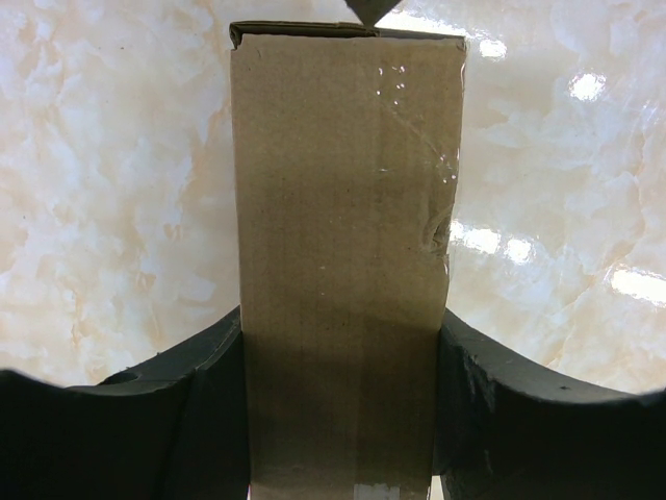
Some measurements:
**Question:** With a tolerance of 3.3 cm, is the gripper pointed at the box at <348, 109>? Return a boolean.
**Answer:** false

